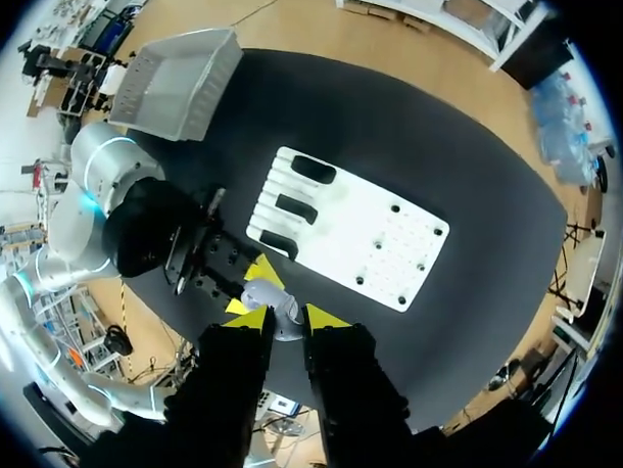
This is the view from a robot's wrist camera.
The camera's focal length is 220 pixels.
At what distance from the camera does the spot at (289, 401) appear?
86.3 centimeters.
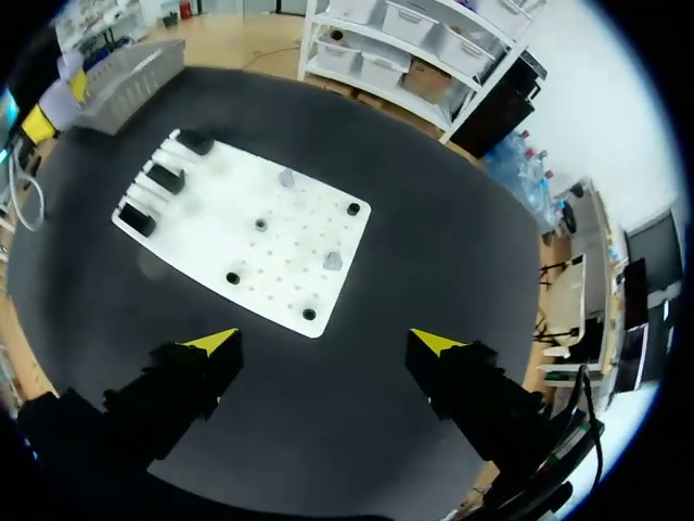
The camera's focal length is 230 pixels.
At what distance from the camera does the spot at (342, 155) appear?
28.1 centimeters.
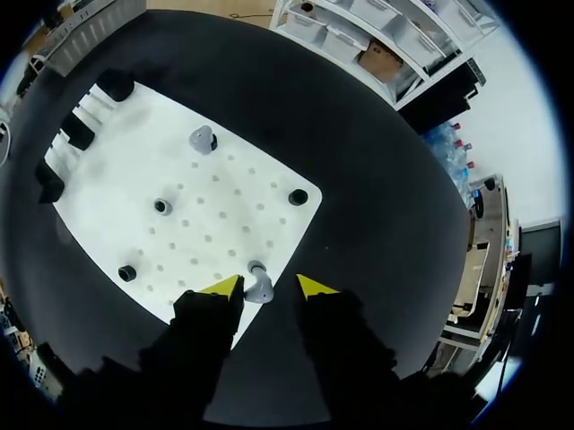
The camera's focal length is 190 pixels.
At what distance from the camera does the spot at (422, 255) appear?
18.8 centimeters.
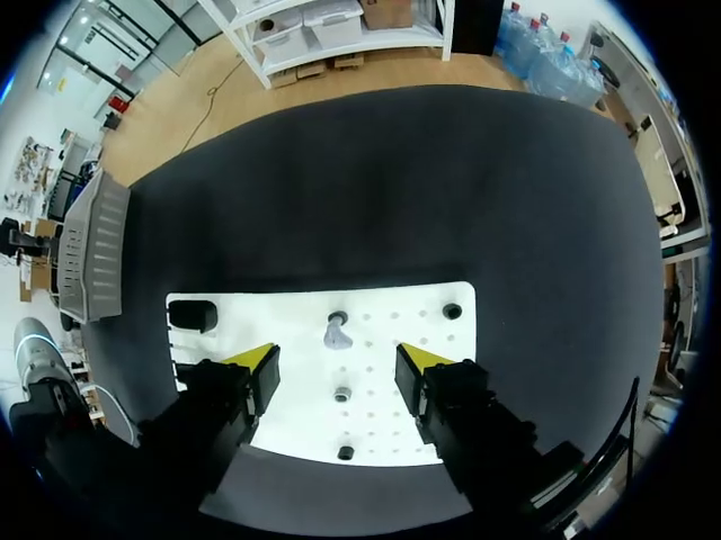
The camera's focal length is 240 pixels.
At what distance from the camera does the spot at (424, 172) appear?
17.6 centimeters.
